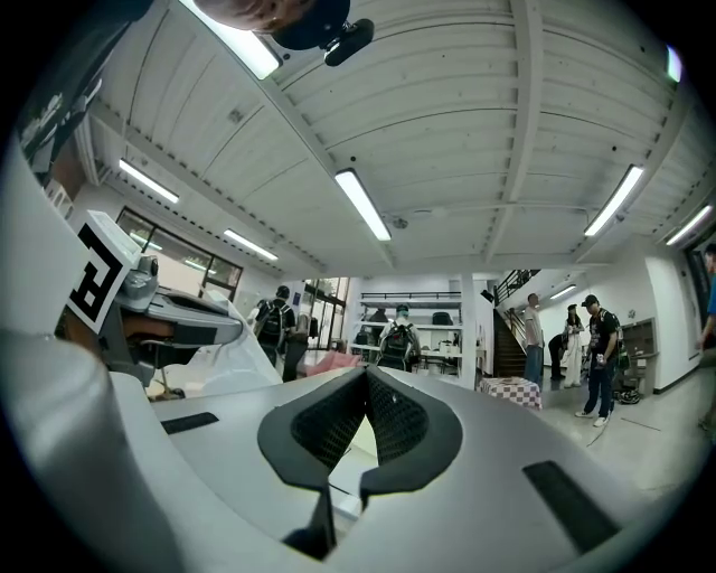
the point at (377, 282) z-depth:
18.3 ft
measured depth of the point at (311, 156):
4.3 ft
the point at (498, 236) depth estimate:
6.7 ft
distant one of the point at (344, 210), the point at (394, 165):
the point at (344, 210)
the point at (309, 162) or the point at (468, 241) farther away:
the point at (468, 241)
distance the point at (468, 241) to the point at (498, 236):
1.9 ft
